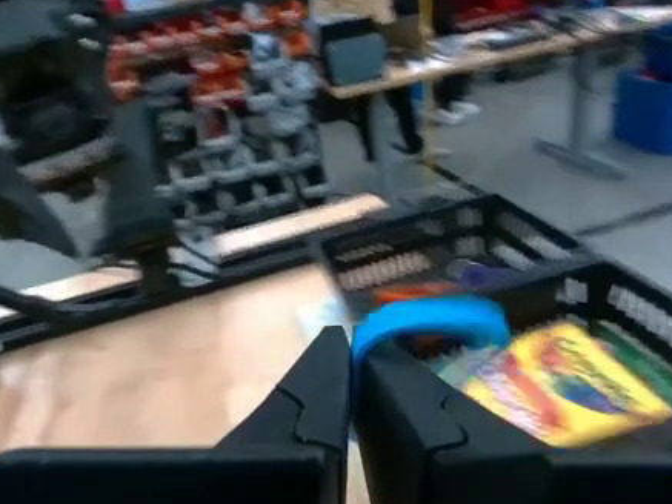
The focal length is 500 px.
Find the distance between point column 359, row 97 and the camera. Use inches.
110.4 inches from the camera.
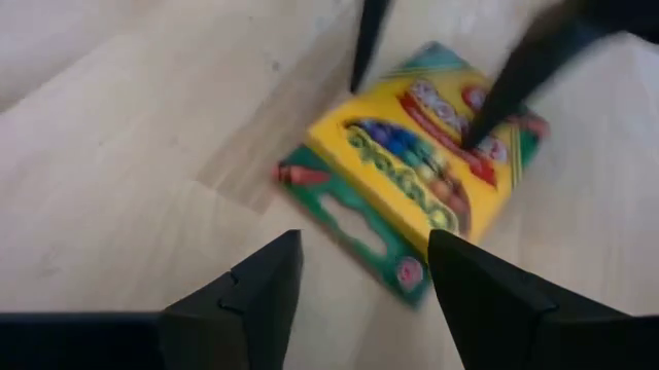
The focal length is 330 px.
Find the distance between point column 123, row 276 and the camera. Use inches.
3.8 inches from the camera.
